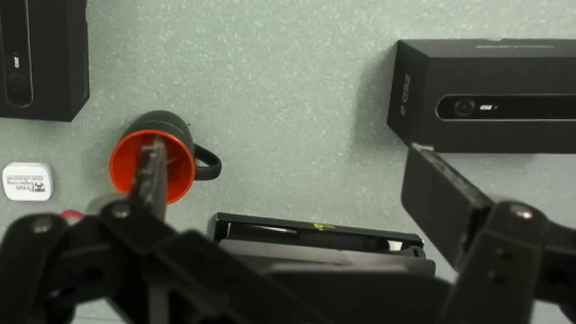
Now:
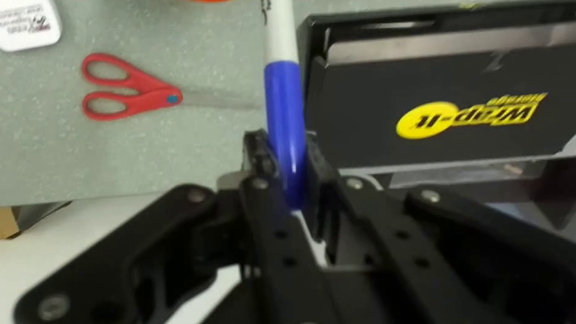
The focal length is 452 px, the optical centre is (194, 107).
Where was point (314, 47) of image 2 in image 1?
[217, 235]
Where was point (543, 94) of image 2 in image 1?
hidden
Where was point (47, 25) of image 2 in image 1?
[43, 189]
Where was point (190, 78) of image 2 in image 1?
hidden
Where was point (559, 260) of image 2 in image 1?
on the gripper
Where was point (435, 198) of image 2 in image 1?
on the gripper
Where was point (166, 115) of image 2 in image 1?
hidden
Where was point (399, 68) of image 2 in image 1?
[264, 263]
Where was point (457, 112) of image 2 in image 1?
hidden
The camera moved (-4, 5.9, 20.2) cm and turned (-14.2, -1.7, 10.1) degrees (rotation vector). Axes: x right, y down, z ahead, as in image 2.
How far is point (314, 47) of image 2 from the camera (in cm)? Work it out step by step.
In image 1: (217, 235)
Lens distortion: small
Without the rotation = (217, 235) rotated by (14.2, 1.7, -10.1) degrees = (241, 114)
Shift in x = 241 - 314 = -73 px
Pixels from centre = 241 - 194 = 47 px
Depth = (focal length * move right - pixels from centre * move ahead) / shift = (452 * (-4) - 47 * 20.2) / (-73) = (-1808 - 949.4) / (-73) = -2757.4 / (-73) = 37.8 cm
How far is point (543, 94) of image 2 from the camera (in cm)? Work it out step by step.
In image 1: hidden, so can't triangulate
Depth by eye: about 36.2 cm
